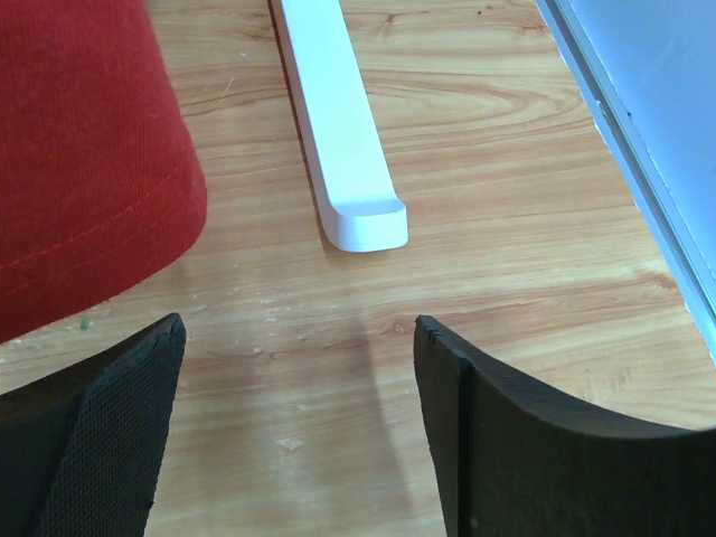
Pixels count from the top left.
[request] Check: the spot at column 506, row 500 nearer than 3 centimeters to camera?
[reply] No.
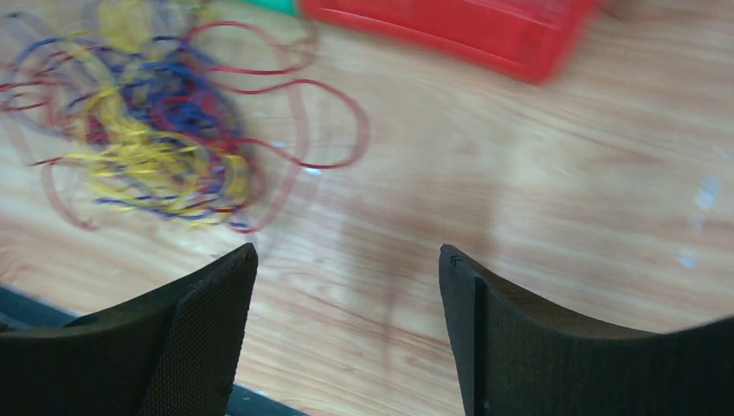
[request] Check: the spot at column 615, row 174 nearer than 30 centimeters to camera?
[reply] Yes.
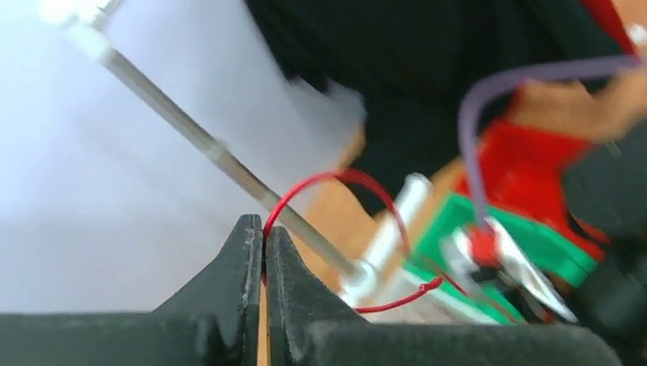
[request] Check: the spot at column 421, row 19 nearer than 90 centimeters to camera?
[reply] Yes.
